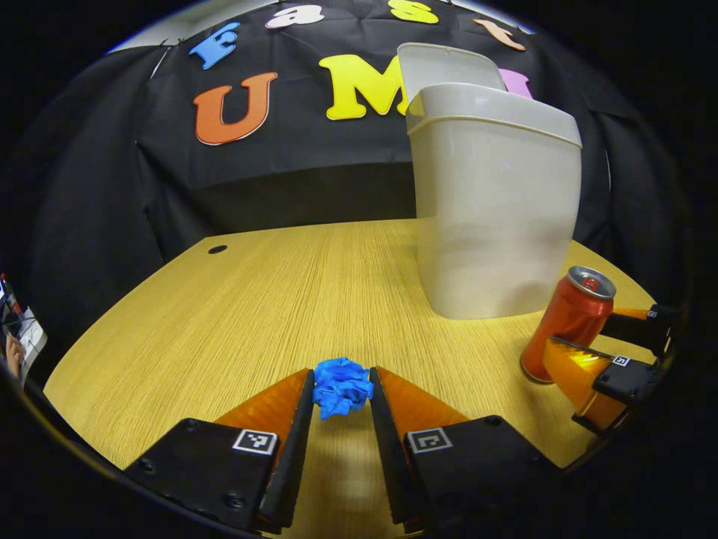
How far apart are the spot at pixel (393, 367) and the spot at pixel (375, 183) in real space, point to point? approximately 19.4 inches
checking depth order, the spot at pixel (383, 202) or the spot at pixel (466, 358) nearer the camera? the spot at pixel (466, 358)
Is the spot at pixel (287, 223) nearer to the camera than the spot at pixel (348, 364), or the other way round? the spot at pixel (348, 364)
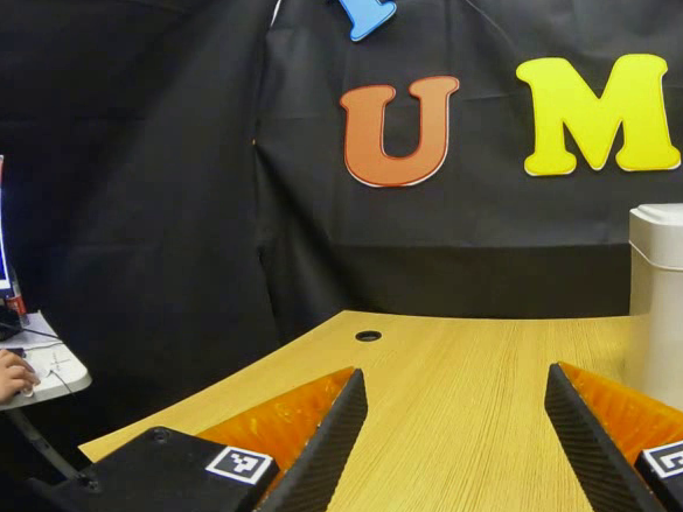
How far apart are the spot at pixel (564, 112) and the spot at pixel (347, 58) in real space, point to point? approximately 20.8 inches
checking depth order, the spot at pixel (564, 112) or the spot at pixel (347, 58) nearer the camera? the spot at pixel (564, 112)
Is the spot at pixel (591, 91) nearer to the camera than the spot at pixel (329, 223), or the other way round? the spot at pixel (591, 91)
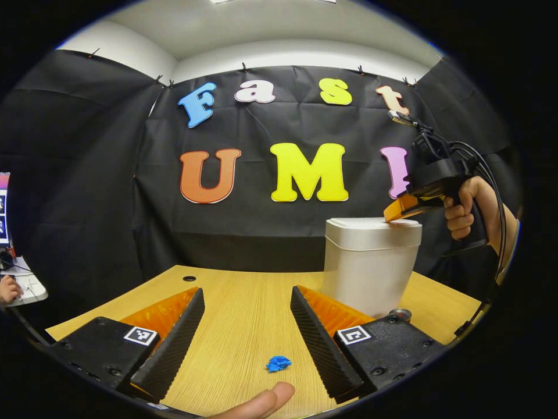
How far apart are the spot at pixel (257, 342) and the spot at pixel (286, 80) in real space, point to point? approximately 48.2 inches
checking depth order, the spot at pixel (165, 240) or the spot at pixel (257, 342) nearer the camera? the spot at pixel (257, 342)
